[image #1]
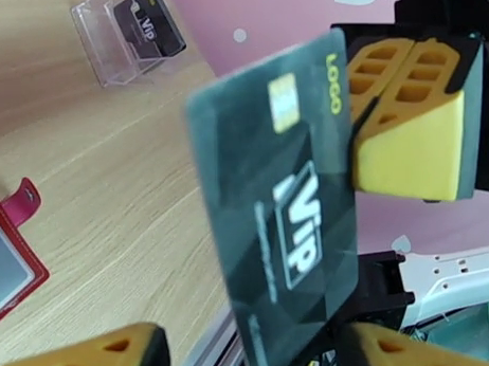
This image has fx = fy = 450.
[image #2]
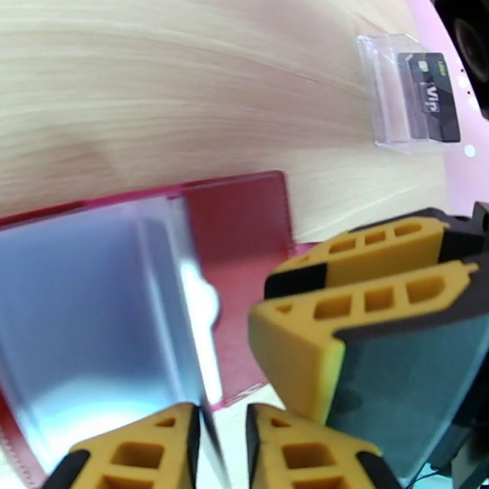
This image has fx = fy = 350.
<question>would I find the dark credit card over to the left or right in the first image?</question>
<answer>left</answer>
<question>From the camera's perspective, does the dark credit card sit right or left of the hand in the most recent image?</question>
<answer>right</answer>
